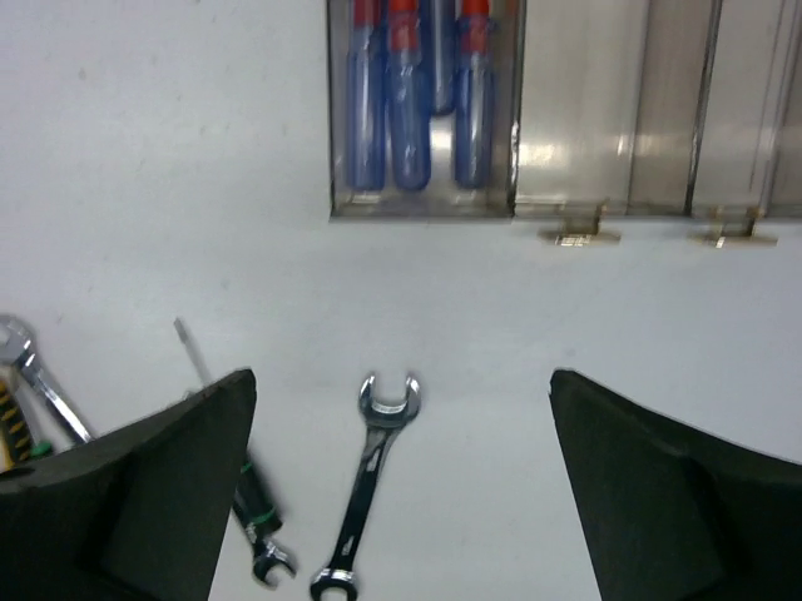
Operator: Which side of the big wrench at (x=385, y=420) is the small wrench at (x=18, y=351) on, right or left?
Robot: Left
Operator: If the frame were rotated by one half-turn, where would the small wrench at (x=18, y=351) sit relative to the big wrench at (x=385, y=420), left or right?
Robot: Right
